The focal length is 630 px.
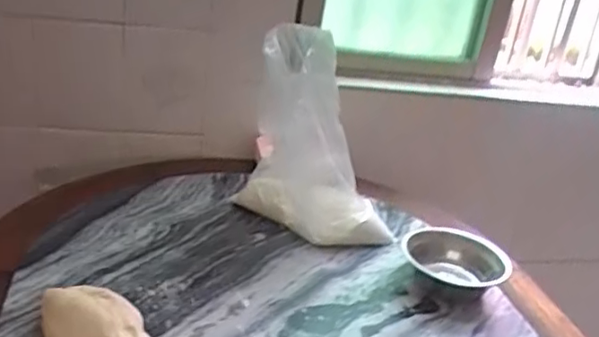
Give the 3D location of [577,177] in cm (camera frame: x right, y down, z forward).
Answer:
(74.9, 2.5, 170.4)

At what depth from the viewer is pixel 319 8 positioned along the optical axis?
1215 millimetres

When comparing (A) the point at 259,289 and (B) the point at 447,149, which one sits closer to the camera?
(A) the point at 259,289

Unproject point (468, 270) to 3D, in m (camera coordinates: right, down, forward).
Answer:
(0.258, 0.155, 0.964)

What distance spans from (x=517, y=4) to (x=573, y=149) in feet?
1.474

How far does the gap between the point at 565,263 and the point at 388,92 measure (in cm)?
85.5

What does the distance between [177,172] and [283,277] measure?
0.416 meters

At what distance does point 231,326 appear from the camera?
0.791m

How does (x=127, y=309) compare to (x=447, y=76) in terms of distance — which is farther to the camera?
(x=447, y=76)

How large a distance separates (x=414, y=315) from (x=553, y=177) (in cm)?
99.2

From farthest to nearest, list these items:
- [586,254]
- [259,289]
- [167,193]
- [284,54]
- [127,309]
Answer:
[586,254] → [167,193] → [284,54] → [259,289] → [127,309]

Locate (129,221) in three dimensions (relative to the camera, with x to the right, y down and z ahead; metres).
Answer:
(-0.270, 0.085, 1.005)

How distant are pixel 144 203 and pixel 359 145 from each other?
51.6 centimetres

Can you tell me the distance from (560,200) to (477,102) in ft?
1.467

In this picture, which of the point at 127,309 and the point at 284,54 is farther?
the point at 284,54

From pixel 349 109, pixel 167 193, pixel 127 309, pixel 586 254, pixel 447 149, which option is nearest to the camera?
pixel 127 309

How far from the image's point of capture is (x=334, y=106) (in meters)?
0.938

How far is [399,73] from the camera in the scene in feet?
4.294

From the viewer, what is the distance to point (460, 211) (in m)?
1.647

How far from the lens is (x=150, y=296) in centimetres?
82.6

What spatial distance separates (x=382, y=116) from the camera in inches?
53.64

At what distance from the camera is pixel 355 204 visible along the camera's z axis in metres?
1.022

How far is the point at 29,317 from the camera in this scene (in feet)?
2.471
